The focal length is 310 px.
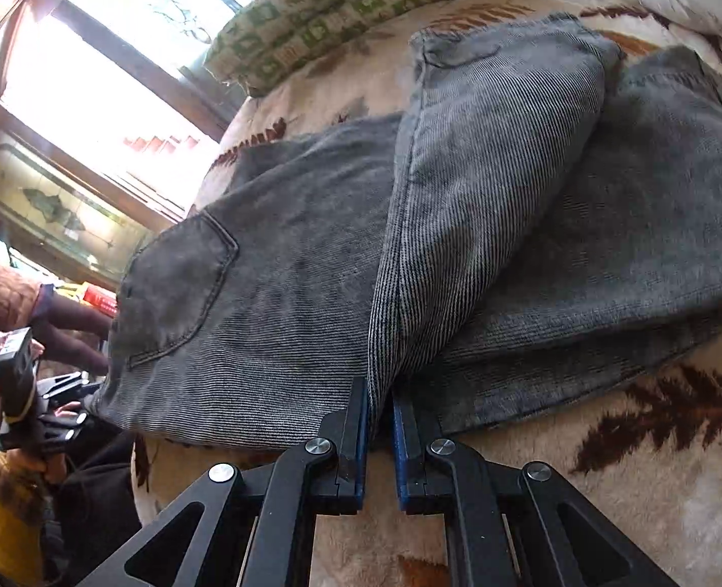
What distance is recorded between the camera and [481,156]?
11.5 centimetres

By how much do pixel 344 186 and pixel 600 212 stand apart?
13.4 centimetres

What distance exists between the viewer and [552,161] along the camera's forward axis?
0.098 meters

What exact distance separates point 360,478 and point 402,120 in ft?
0.611

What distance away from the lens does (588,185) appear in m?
0.104

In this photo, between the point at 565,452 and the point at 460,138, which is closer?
the point at 565,452

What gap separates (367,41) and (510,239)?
0.390 m

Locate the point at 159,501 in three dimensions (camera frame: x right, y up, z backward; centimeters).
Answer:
(-17.4, -17.3, -17.8)

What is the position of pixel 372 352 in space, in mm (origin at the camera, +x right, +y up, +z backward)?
(4, -20, -106)

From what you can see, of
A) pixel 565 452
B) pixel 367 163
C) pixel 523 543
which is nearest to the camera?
pixel 523 543

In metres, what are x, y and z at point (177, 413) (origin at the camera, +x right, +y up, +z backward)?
(-0.108, -0.068, -0.149)

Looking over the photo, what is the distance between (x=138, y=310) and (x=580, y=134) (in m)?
0.307

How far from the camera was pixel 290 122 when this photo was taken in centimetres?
30.5

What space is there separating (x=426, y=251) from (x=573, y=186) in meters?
0.076

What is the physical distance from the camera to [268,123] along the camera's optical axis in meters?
0.342

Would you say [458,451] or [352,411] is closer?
[458,451]

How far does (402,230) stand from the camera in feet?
0.385

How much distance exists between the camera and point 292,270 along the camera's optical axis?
0.531ft

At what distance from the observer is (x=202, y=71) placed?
951mm

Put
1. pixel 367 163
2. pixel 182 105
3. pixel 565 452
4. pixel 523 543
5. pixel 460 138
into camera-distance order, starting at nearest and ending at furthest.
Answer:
pixel 523 543 < pixel 565 452 < pixel 460 138 < pixel 367 163 < pixel 182 105

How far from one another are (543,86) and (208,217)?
224 millimetres

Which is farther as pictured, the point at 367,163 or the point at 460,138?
the point at 367,163

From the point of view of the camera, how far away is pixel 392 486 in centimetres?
10.8
